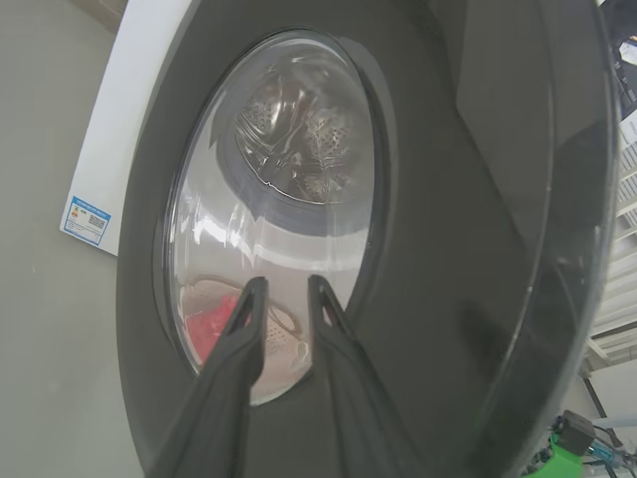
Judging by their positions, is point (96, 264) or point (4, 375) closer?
point (4, 375)

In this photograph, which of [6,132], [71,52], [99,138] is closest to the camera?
[99,138]

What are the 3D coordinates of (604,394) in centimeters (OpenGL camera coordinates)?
(174.3, -94.6, -200.2)

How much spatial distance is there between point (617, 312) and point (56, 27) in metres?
2.963

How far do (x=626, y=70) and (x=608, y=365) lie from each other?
2.392m

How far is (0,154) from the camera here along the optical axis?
608mm

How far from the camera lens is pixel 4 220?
55.8cm

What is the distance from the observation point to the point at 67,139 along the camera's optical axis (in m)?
0.743

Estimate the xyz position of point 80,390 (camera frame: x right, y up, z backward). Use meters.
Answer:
(-0.427, -0.271, -0.518)

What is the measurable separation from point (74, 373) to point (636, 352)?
282.1 cm

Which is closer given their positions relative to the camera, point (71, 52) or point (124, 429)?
point (124, 429)

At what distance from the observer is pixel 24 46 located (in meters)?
0.785

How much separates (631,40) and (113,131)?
67.8 cm

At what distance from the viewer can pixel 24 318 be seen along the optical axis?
0.509 m

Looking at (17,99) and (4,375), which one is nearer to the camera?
(4,375)

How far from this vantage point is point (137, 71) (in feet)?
1.242

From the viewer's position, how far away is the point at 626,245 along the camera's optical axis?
1767mm

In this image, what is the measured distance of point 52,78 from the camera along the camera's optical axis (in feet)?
2.630

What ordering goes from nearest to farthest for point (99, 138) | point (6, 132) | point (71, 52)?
point (99, 138), point (6, 132), point (71, 52)

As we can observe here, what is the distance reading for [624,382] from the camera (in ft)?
6.457

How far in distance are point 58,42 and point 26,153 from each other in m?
0.466

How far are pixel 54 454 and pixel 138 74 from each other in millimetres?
592

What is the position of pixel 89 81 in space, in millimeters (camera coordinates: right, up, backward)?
(-666, 462, -879)
